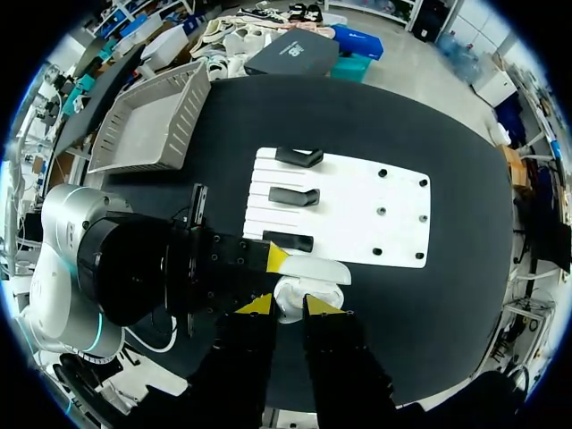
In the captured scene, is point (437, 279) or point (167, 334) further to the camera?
point (167, 334)

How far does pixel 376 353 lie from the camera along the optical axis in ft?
0.835

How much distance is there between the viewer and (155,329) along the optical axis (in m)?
0.292

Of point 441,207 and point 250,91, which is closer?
point 441,207

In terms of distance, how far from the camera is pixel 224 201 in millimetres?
292

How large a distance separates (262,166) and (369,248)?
8.07 inches

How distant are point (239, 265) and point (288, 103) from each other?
0.998 ft

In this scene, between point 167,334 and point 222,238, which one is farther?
point 167,334

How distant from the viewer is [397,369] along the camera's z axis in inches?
9.69

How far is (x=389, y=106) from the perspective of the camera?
0.917 feet

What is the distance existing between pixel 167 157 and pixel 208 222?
5.31 inches

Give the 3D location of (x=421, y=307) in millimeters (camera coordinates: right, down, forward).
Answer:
(234, 149, 252)

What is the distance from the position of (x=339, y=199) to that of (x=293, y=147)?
4.46 inches

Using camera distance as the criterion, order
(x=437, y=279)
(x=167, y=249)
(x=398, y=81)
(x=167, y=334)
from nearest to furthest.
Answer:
(x=167, y=249), (x=437, y=279), (x=167, y=334), (x=398, y=81)

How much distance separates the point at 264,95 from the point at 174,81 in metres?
0.239

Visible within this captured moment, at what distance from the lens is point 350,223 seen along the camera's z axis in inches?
10.44

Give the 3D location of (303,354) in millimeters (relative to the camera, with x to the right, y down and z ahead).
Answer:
(23, 222, 266)

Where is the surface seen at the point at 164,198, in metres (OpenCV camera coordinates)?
(-0.242, -0.050, 0.305)

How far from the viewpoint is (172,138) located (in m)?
0.252

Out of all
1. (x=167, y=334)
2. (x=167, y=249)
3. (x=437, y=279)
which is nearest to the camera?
(x=167, y=249)

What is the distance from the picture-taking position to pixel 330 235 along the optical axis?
267mm

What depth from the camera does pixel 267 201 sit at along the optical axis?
0.911ft

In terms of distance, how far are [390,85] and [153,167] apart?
5.572ft
